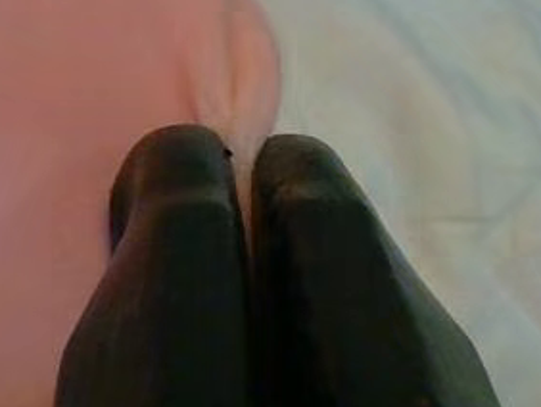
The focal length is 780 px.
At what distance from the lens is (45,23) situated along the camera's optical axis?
11.5 cm

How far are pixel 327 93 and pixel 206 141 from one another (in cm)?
12.1

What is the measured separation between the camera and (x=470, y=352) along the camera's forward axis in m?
0.072

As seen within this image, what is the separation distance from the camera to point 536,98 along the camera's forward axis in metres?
0.241

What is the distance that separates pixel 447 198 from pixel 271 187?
0.446ft

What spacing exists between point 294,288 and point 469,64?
7.36 inches

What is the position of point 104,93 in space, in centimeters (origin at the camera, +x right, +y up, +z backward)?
(-2.4, 1.6, -11.1)

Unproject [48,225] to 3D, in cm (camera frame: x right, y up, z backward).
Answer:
(-2.8, -0.3, -9.7)

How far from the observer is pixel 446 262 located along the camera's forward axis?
0.207m

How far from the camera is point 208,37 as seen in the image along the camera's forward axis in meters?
0.143

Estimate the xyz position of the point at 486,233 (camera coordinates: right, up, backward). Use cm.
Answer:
(5.5, -0.7, -21.3)

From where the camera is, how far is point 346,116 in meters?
0.211

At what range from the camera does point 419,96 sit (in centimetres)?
22.8

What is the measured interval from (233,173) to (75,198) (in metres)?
0.021

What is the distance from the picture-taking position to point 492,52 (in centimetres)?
24.7

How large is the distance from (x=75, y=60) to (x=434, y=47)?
0.153 m

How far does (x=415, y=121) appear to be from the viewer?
0.223m

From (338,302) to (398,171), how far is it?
148 millimetres
